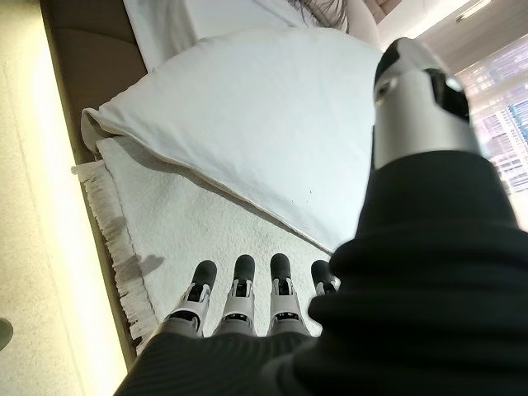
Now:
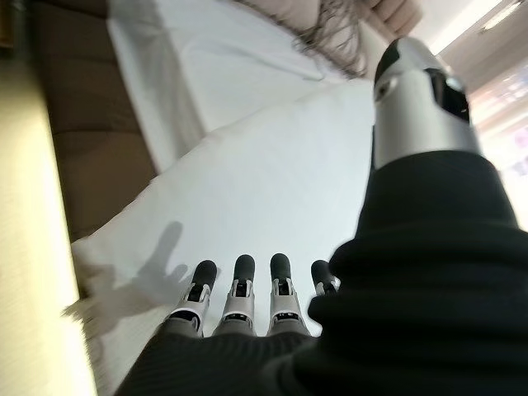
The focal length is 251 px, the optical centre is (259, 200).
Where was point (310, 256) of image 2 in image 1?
[274, 141]
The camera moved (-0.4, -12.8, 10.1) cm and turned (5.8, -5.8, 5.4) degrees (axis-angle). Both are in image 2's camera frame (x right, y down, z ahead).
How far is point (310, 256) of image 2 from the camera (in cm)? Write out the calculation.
In image 1: (274, 141)
Lens distortion: small
Without the rotation = (274, 141) rotated by (-5.8, 5.8, -5.4) degrees = (295, 164)
Parallax in y = 164 - 256 = -92 px
Pixels from centre = 164 - 200 = -36 px
Depth = (focal length * move down - pixels from centre * move ahead) / parallax = (251 * (-12.8) - (-36) * 10.1) / (-92) = (-3212.8 - (-363.6)) / (-92) = -2849.2 / (-92) = 31.0 cm
